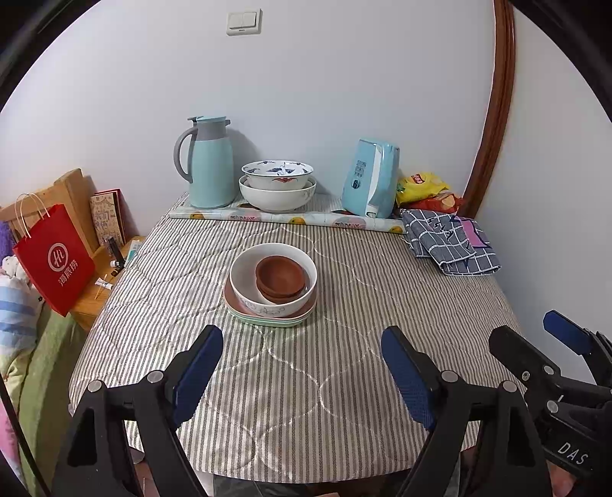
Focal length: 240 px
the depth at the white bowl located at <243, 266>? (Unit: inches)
Maybe 13.5 in.
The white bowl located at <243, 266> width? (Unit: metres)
0.123 m, roughly.
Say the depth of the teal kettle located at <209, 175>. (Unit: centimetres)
I'd estimate 52.1 cm.
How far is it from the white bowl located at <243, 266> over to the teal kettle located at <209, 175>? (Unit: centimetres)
Roughly 32.2 cm in a straight line.
